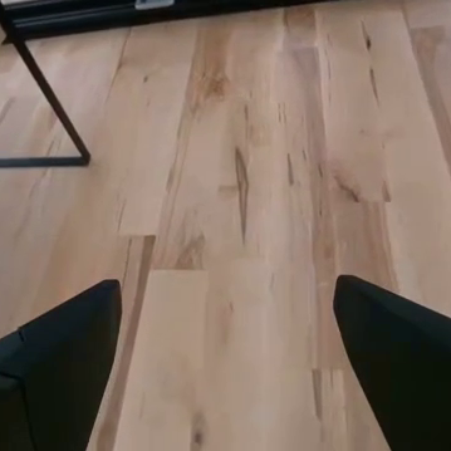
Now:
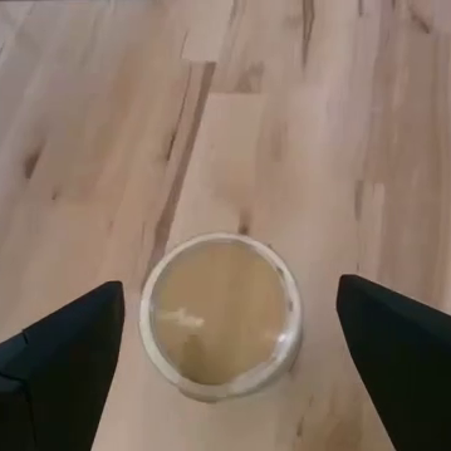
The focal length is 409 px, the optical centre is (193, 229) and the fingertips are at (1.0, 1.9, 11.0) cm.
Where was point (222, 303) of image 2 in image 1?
out of view
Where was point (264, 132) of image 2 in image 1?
[210, 315]
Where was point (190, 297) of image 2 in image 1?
out of view
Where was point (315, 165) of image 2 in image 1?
[267, 351]
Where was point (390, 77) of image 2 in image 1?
[329, 249]
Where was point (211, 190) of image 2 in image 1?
[159, 387]
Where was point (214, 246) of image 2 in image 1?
out of view
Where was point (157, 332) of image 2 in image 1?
out of view
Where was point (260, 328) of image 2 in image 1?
out of view
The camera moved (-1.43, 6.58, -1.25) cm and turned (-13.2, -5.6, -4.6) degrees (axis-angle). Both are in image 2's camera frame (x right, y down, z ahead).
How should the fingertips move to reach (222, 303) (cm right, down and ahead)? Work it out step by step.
Match in image 1: out of view, so can't triangulate
Estimated depth ~ 15.0 cm
Right of the camera = (x - centre x) * depth / focal length = (222 - 193) * 15.0 / 409 = 1.1 cm
Down from the camera = (y - centre y) * depth / focal length = (303 - 229) * 15.0 / 409 = 2.7 cm
From the fingertips = (right, down, depth) - fingertips = (1.1, 2.7, 15.0) - (1.0, 1.9, 11.0) = (0.1, 0.8, 4.0) cm
Between the fingers? no
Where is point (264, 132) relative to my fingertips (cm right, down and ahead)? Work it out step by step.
Match in image 1: (210, 315)
Lens distortion: small
With the camera's turn undone = (210, 315) rotated by (13.2, 5.6, 4.6) degrees = (247, 223)
Disparity in y = 223 - 132 = 91 px
Pixels from centre = 223 - 229 = -6 px
Depth = (focal length * move down - pixels from centre * move ahead) / disparity = (409 * 6.58 - (-6) * (-1.25)) / 91 = (2691.22 - 7.5) / 91 = 2683.72 / 91 = 29.5 cm
Right of the camera = (x - centre x) * depth / focal length = (264 - 193) * 29.5 / 409 = 5.1 cm
Down from the camera = (y - centre y) * depth / focal length = (132 - 229) * 29.5 / 409 = -7.0 cm
From the fingertips = (right, down, depth) - fingertips = (5.1, -7.0, 29.5) - (1.0, 1.9, 11.0) = (4.1, -8.9, 18.5) cm
Between the fingers? no
